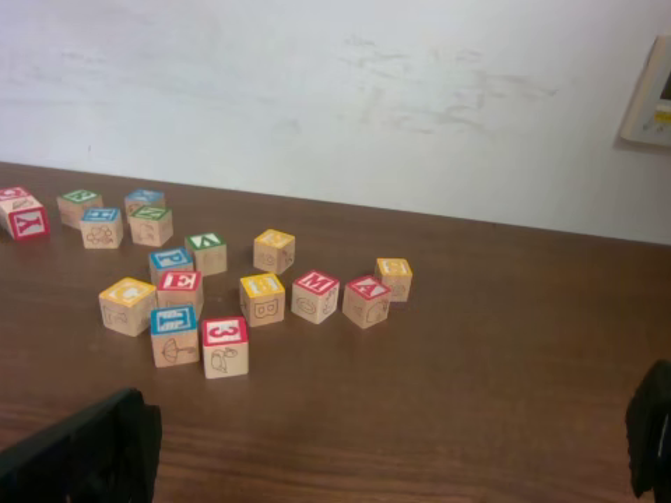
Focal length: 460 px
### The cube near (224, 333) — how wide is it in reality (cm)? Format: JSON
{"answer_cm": 3.0}

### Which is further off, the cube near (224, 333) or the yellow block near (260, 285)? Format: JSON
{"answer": "yellow block"}

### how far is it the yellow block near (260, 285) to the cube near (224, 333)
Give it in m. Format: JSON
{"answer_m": 0.068}

